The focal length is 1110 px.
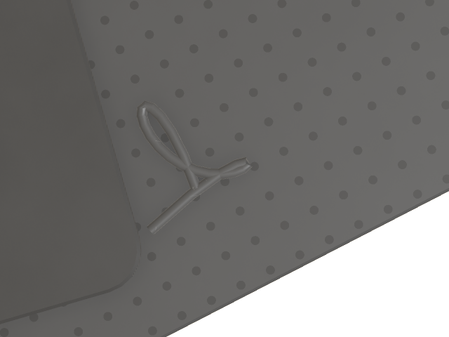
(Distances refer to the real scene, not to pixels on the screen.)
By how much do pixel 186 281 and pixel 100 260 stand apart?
0.052m

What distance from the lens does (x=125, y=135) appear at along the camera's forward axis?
661 millimetres

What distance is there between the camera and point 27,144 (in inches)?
25.64

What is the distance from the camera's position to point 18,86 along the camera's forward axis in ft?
2.138

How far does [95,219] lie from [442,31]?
0.234 meters

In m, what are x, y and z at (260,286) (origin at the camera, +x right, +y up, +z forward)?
(0.022, -0.070, 0.661)

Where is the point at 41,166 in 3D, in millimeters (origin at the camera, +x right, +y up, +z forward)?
(-108, 1, 651)

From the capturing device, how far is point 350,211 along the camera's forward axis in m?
0.661

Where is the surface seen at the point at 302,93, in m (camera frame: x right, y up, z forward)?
(0.047, 0.045, 0.662)

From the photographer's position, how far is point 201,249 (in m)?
0.660

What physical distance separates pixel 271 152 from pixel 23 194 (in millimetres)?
148

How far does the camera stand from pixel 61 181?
0.651m

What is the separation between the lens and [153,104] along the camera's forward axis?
65.6cm

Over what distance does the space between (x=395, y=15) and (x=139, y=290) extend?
223 mm

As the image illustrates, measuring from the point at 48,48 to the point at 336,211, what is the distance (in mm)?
195

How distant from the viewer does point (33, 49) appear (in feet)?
2.139

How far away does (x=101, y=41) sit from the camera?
662 millimetres

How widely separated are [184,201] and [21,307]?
0.113 m
